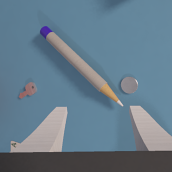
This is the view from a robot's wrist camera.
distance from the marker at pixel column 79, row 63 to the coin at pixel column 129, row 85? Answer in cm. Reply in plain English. 6.6 centimeters
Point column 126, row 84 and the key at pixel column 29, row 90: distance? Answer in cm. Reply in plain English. Straight line: 15.0 centimeters.
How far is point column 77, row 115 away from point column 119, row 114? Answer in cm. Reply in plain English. Looks like 6.1 centimeters.
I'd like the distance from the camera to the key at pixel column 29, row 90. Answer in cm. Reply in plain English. I'd say 27.6 centimeters.
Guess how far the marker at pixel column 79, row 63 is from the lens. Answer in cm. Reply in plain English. Approximately 21.9 centimeters.
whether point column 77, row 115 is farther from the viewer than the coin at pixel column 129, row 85 Yes
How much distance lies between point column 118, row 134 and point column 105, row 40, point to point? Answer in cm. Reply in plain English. Around 11.6 centimeters, point to point.
